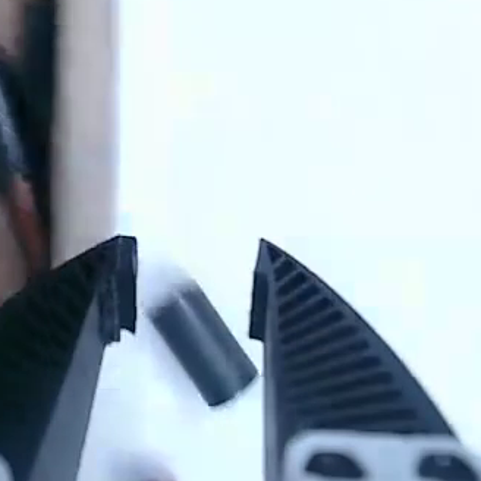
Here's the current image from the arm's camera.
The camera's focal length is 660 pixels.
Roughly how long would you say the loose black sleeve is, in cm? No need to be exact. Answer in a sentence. It's 3 cm long.
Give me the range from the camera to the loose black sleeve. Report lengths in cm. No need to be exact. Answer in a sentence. It's 19 cm away.
